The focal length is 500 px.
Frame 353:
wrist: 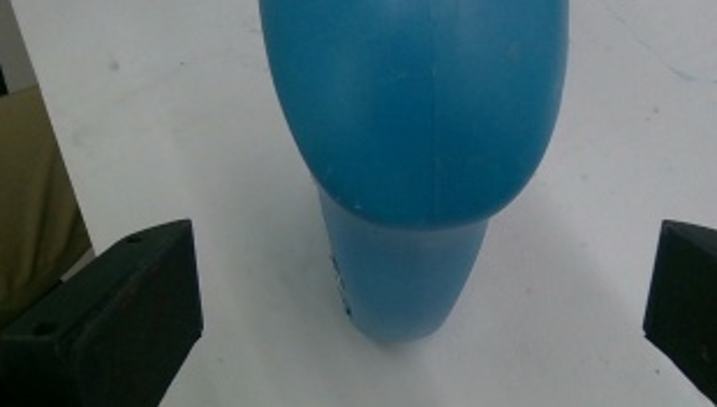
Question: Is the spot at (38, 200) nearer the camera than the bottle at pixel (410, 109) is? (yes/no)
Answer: no

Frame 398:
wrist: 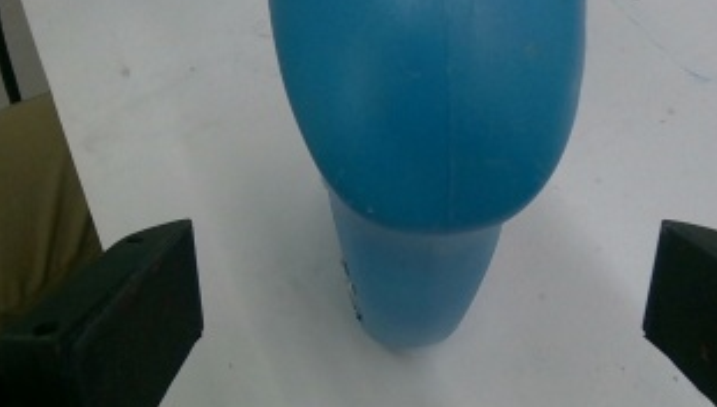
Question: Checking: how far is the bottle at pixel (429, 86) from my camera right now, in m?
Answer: 0.070

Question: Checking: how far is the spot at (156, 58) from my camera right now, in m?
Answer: 0.285

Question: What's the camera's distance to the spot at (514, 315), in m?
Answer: 0.215

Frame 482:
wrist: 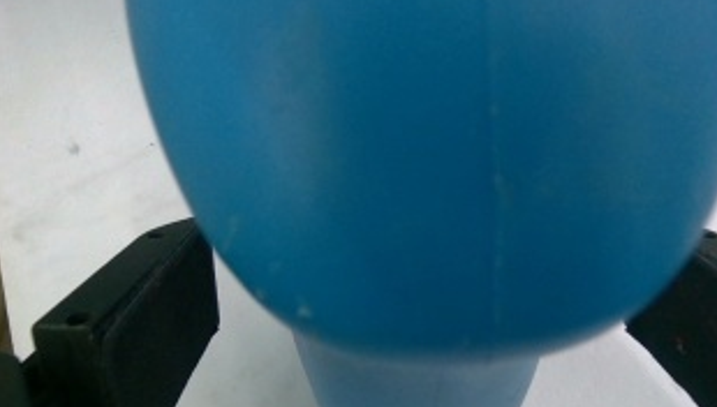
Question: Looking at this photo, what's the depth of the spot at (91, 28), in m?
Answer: 0.299

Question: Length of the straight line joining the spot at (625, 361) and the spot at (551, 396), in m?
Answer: 0.031

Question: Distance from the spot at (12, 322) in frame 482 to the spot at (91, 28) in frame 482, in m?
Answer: 0.182

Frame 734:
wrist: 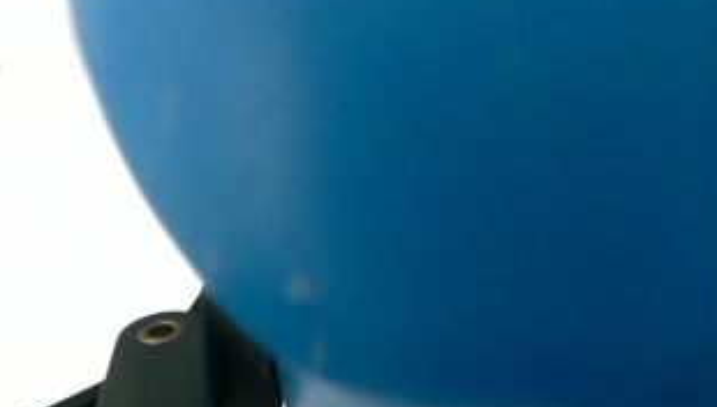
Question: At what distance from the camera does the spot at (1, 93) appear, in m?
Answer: 0.337

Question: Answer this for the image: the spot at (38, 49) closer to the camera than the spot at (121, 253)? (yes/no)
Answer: no

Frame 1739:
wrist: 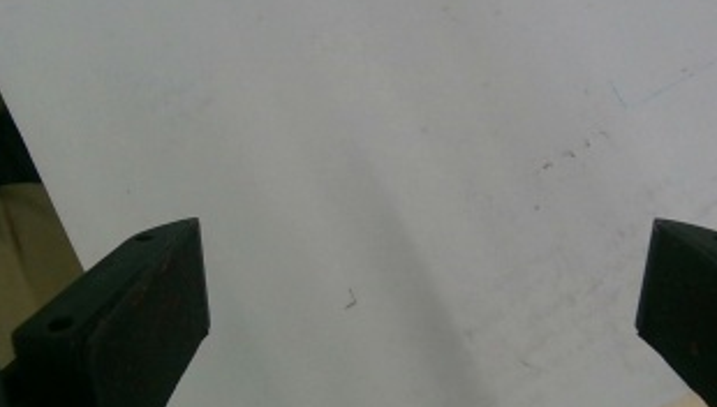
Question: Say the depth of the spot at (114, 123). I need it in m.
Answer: 0.236

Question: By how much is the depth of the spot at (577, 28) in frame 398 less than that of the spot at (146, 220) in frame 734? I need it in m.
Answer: 0.161

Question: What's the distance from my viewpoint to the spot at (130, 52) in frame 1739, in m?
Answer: 0.238

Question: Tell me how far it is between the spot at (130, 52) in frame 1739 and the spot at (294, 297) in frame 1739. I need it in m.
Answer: 0.137

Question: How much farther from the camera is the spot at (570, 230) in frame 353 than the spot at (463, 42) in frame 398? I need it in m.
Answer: 0.163

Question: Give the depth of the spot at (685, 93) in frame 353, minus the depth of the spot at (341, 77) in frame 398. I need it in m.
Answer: 0.185

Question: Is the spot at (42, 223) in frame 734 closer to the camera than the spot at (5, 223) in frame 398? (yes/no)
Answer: yes

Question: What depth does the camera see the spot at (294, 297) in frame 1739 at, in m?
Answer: 0.224

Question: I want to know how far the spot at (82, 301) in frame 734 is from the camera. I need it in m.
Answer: 0.205

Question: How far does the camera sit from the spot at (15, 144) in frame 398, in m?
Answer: 0.424

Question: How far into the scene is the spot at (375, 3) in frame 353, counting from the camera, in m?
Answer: 0.070

